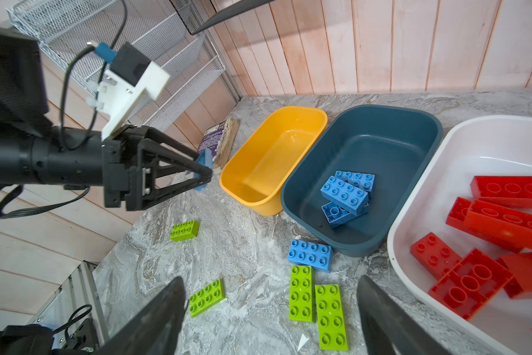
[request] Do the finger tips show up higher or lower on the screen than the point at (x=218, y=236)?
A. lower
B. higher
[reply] A
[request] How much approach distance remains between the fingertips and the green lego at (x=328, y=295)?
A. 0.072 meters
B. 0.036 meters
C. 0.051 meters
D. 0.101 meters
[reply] D
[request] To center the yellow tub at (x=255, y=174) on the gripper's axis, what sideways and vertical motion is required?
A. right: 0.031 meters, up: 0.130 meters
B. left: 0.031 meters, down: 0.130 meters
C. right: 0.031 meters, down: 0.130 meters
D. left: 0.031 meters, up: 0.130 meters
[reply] B
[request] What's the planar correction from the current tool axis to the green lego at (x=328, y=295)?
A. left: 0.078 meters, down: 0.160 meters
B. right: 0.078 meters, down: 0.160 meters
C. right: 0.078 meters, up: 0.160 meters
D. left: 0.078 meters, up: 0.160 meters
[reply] B
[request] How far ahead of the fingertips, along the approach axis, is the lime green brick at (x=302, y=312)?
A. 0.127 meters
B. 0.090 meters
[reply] B
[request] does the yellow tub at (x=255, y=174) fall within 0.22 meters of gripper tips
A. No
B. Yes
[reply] A
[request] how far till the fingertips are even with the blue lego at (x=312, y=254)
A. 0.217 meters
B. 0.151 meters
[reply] B
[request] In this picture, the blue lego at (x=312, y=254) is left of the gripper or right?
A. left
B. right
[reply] B
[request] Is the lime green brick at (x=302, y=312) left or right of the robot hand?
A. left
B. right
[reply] B
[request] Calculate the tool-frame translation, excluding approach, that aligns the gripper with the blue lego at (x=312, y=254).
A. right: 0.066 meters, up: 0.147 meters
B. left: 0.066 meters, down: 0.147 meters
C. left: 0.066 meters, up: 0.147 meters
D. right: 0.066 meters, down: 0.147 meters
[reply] D
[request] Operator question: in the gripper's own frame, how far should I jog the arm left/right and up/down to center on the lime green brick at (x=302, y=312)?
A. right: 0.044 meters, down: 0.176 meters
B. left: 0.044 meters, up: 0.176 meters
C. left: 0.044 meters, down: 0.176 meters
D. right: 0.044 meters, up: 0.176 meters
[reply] A
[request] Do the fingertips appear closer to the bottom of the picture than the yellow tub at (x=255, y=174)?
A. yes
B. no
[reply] A
